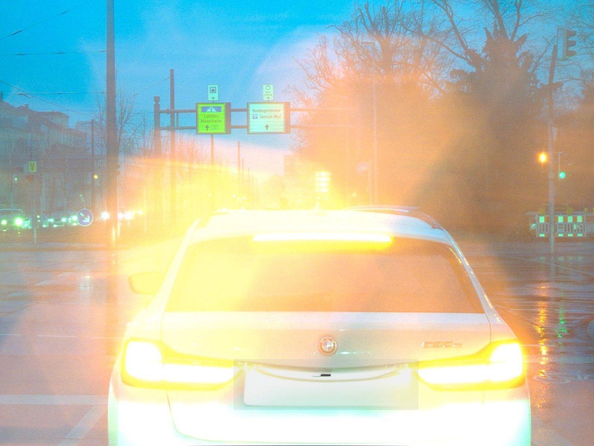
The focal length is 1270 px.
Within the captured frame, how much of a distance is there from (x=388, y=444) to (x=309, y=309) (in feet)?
1.94

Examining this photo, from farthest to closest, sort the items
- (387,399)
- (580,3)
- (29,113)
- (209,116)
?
(209,116)
(29,113)
(580,3)
(387,399)

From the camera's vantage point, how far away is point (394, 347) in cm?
487

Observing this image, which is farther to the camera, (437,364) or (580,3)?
(580,3)

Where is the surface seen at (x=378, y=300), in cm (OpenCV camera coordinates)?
(31, 29, 488)

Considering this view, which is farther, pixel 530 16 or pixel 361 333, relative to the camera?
pixel 530 16

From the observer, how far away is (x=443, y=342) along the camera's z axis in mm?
4879

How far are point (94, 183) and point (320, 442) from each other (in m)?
40.6

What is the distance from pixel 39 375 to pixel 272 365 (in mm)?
885

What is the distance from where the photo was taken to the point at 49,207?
146 feet

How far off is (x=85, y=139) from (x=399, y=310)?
4516 cm

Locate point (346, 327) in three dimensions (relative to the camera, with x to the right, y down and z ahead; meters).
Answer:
(0.19, 0.40, 4.89)

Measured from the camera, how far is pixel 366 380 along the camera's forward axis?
16.1ft

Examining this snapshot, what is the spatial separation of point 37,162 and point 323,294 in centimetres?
4485

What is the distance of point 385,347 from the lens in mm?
4860

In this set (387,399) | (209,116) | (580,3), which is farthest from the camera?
(209,116)

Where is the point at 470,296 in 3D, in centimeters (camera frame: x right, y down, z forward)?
(67, 28, 490)

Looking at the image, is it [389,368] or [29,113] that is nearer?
[389,368]

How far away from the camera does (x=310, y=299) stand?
4.87m

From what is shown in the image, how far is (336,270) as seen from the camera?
4916 mm

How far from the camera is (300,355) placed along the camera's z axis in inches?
191

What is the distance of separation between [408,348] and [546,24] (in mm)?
12473

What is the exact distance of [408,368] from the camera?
488 cm
